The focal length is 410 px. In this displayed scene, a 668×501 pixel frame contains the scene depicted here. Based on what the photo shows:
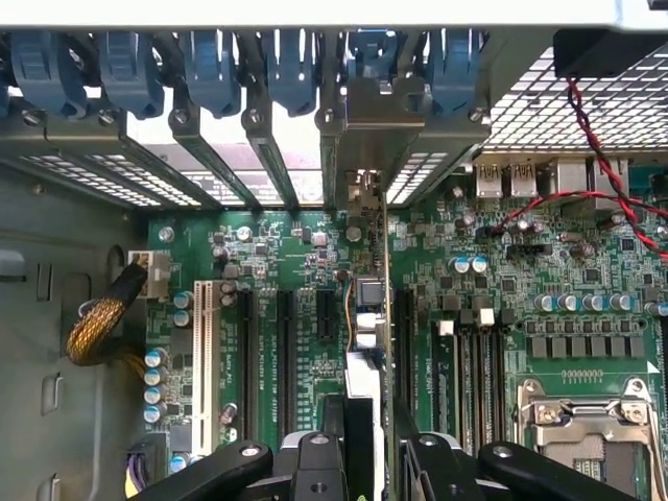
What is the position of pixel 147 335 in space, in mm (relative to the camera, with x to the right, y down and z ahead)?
(-98, 42, 216)

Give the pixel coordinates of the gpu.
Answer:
(368, 314)

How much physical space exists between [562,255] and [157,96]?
0.209 m

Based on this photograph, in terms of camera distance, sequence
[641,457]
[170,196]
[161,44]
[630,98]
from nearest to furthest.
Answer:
1. [161,44]
2. [630,98]
3. [170,196]
4. [641,457]

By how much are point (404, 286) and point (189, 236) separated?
119mm

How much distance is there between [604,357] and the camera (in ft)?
0.712

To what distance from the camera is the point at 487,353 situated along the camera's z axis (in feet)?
0.710

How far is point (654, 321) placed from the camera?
219 millimetres

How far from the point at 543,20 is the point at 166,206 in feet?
0.609

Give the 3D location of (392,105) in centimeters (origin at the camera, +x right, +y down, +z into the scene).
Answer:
(1.6, -4.1, 11.2)

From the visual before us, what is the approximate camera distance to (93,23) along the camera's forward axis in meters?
0.073

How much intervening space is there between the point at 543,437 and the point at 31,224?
0.248 m

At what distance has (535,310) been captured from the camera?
0.219 meters

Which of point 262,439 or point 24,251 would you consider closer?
point 24,251

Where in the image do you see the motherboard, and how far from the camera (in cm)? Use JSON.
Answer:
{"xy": [304, 314], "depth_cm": 21.9}

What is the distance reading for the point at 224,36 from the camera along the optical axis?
3.84 inches

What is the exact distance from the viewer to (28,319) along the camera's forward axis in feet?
0.475

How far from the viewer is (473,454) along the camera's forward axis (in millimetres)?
212

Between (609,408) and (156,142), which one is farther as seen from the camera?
(609,408)
